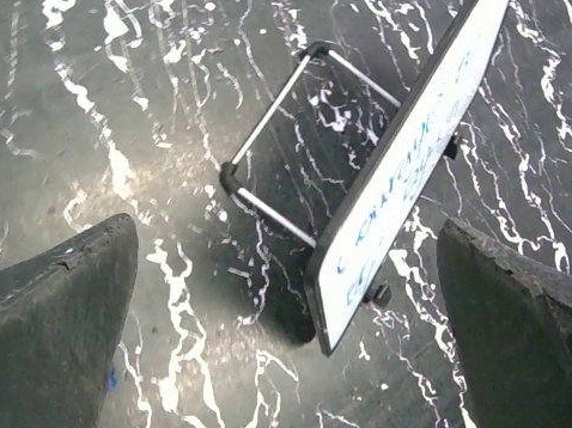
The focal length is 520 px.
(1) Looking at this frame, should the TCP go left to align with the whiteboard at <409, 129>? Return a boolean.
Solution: False
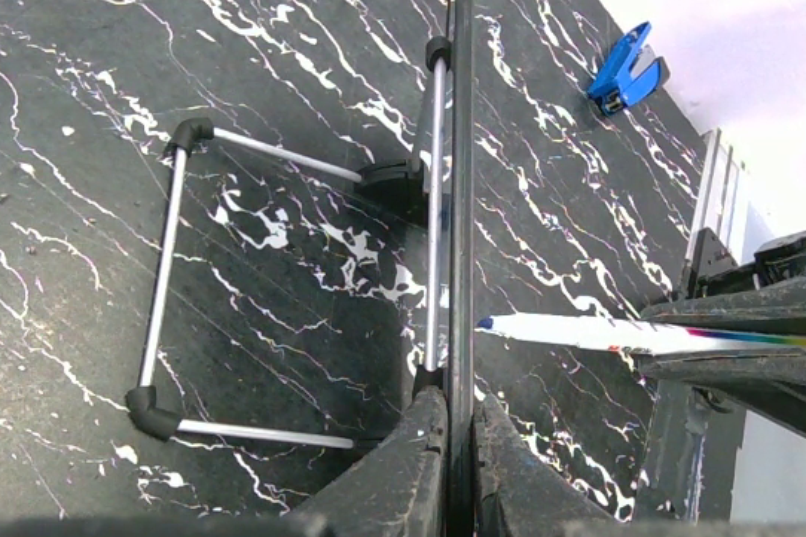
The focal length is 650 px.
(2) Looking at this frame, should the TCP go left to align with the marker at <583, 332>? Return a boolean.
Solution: False
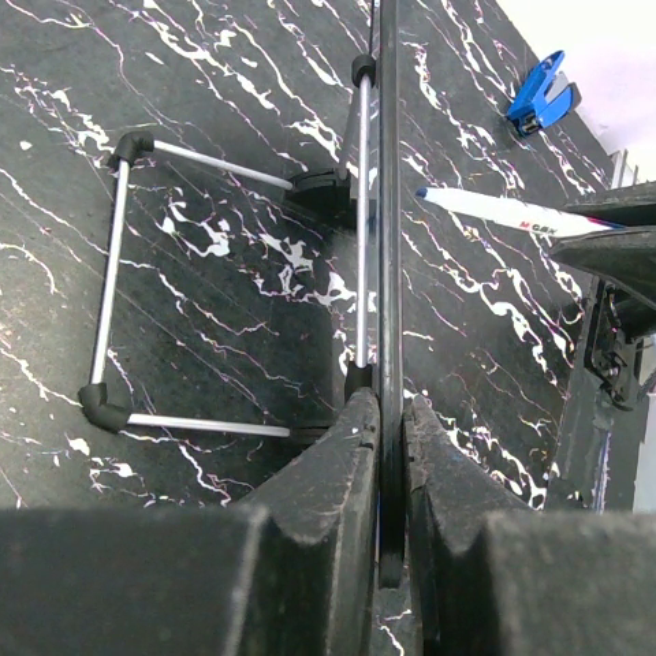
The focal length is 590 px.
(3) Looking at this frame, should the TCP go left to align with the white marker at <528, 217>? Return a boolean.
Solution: False
